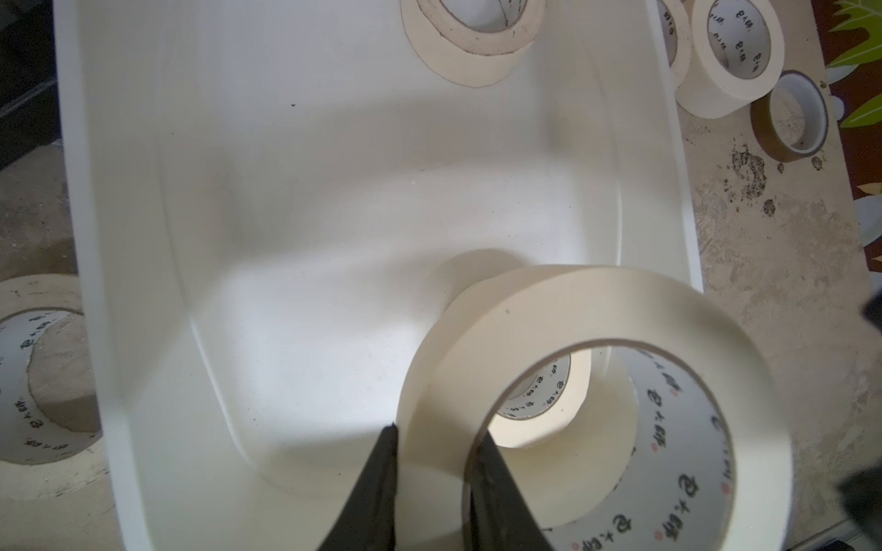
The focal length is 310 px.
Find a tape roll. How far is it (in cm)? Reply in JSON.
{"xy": [473, 56], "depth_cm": 23.7}
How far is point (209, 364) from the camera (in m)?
0.191
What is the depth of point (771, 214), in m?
0.343
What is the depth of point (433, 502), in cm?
7.6
